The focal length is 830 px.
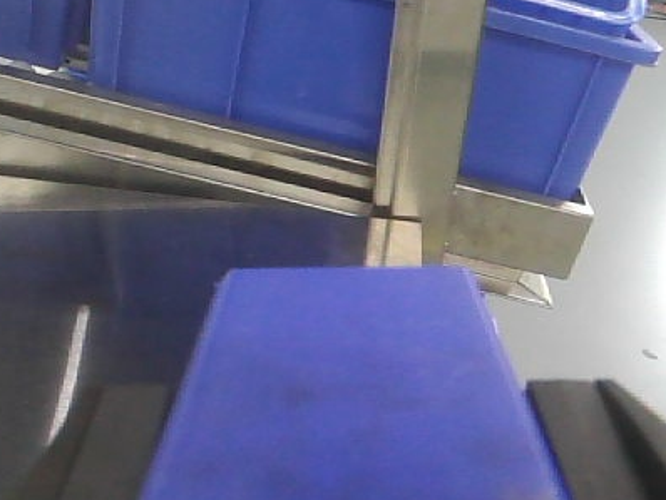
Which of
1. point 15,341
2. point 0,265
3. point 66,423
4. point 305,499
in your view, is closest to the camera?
point 305,499

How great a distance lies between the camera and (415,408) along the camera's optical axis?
0.302ft

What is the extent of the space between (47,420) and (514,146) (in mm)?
442

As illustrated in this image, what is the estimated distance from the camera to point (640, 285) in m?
2.042

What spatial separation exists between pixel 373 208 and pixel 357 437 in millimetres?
588

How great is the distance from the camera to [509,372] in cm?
10.0

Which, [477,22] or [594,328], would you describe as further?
[594,328]

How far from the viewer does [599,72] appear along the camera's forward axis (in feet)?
2.203

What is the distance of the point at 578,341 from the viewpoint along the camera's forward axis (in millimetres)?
1817

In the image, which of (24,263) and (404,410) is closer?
(404,410)

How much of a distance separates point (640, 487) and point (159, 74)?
2.184 feet

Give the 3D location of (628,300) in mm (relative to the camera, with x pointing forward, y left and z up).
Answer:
(1978, -704, -119)

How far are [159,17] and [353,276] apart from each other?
61.0cm

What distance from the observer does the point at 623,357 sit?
177.9 centimetres

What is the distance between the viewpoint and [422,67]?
0.611m

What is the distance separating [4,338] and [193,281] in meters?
0.126

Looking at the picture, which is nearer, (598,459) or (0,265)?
(598,459)

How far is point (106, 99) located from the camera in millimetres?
692

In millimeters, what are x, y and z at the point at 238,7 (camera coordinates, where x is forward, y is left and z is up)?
(671, 77, 198)

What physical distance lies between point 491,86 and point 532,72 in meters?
0.035

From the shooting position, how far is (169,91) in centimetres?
71.2

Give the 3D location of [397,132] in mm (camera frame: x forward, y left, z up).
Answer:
(639, -50, 91)

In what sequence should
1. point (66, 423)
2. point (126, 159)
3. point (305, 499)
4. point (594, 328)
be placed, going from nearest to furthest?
point (305, 499) → point (66, 423) → point (126, 159) → point (594, 328)
